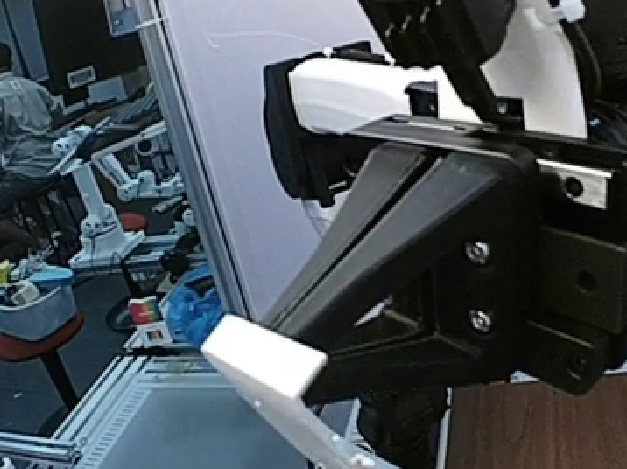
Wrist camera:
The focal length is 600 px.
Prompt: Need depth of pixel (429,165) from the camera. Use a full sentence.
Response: Pixel (429,165) appears at a camera distance of 161 millimetres.

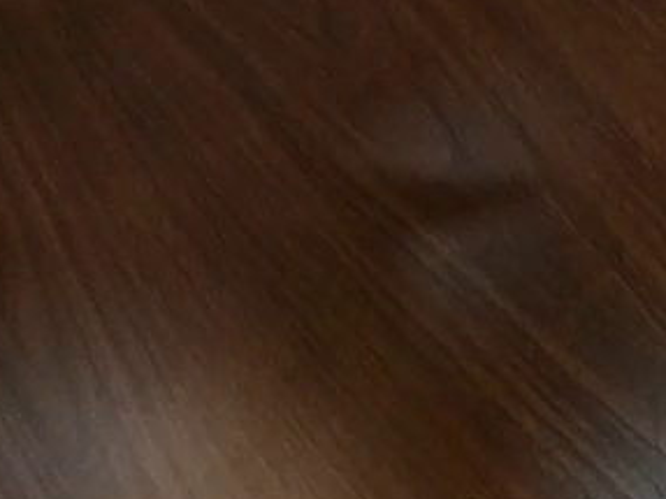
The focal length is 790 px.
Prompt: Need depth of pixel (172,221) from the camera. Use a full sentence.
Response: Pixel (172,221) appears at a camera distance of 332 millimetres.

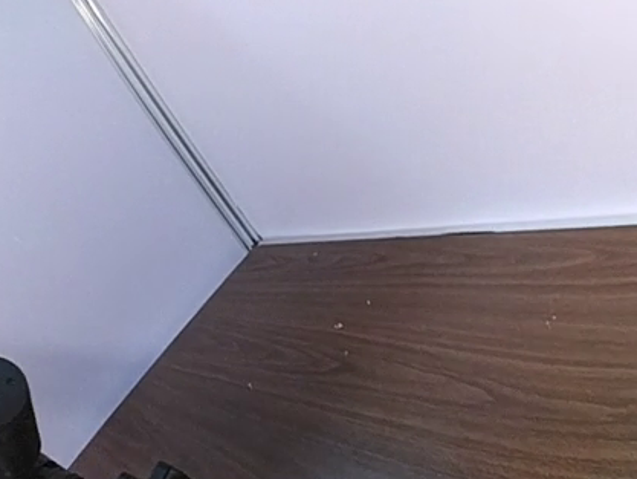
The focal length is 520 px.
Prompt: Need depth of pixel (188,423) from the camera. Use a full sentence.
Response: Pixel (188,423) appears at a camera distance of 659 millimetres.

